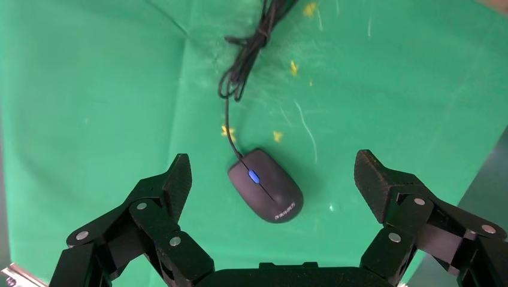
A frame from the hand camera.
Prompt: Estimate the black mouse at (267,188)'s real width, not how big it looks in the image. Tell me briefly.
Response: The black mouse at (267,188): about 2.3 in.

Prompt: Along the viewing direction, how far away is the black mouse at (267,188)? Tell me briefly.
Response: 11.6 in, roughly.

